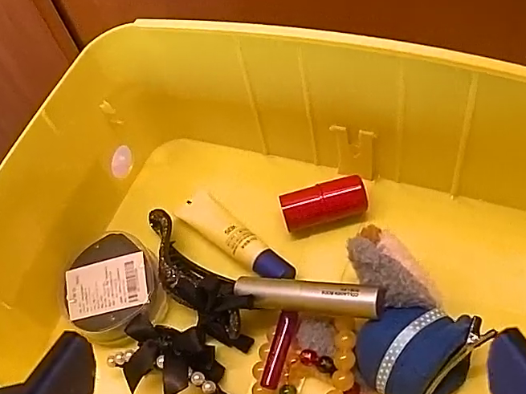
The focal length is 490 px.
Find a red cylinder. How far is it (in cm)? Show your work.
Position in the image: (322, 201)
Edges: (283, 217), (367, 193)
Span in the image = √((367 - 283)² + (217 - 193)²) = 87 px
Actual span ≈ 5.5 cm
Depth = focal length × actual span / span in the image = 490 × 5.5 / 87 = 31.0 cm
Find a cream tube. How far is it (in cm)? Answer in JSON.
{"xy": [226, 236], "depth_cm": 31.4}
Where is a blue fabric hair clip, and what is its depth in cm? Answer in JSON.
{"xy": [411, 359], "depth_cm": 22.1}
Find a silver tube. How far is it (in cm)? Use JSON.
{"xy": [307, 294], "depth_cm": 25.8}
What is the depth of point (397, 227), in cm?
31.8
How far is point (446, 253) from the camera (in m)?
0.302
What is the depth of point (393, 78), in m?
0.260
